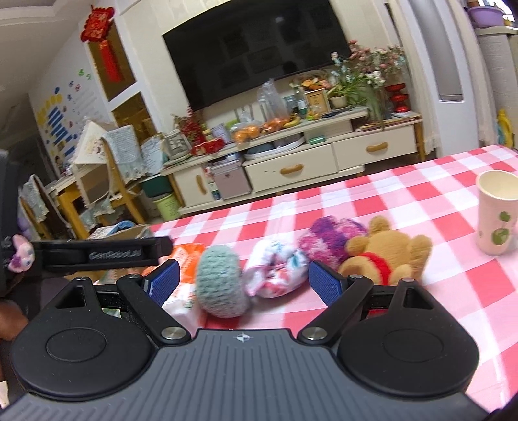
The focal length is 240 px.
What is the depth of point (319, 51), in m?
1.138
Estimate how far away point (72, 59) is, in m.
1.529
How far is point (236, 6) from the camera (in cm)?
110.5
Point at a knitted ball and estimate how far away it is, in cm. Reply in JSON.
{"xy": [222, 296], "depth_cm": 22.9}
